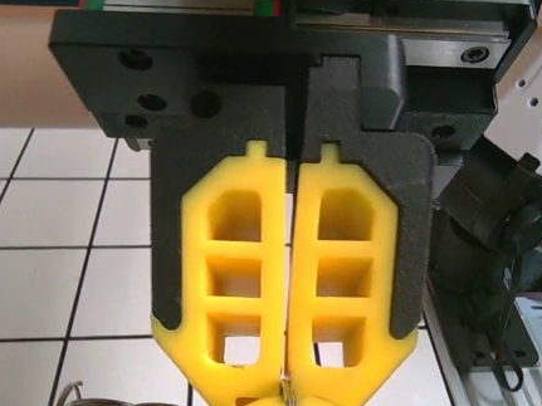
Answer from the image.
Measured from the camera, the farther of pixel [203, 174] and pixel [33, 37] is pixel [33, 37].
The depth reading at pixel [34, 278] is 43.7 centimeters.
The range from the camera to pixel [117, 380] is 37.0 centimeters.
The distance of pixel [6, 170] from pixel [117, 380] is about 29.4 centimeters.
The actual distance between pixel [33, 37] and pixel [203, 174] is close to 61.6 centimeters.
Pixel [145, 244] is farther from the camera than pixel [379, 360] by 38.0 centimeters.
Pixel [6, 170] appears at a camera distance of 54.4 centimeters.
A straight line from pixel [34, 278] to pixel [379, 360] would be 41.3 centimeters long.
